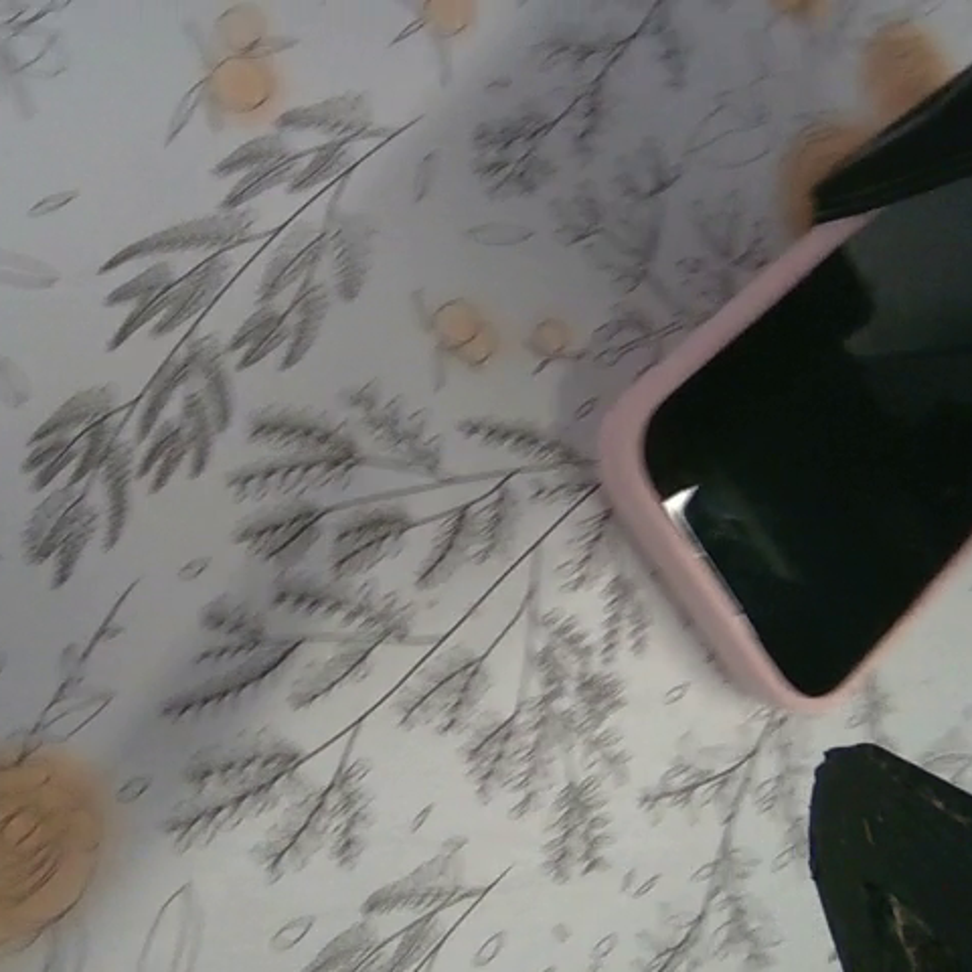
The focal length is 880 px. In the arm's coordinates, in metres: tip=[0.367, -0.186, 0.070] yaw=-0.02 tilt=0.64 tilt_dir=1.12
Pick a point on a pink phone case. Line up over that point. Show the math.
Pink phone case: pixel (705, 598)
Where the gripper would land: (292, 729)
Error right in the picture ~ 0.079 m
Error up in the picture ~ 0.023 m
Picture right, in the arm's axes = (cos(yaw), sin(yaw)) = (cos(-0.02), sin(-0.02)) = (1.000, -0.020)
Picture up, in the arm's axes = (-sin(yaw), cos(yaw)) = (0.020, 1.000)
Move = error right * picture right + error up * picture up = 0.079 * (1.000, -0.020) + 0.023 * (0.020, 1.000) = (0.079, 0.021) m
Target = tip + move = (0.367, -0.186) + (0.079, 0.021) = (0.446, -0.165) m
Distance to move = sqrt(0.079**2 + 0.021**2) = 0.082 m
Lined up before the move (within 0.02 m)? 0.082 >= 0.02, so no
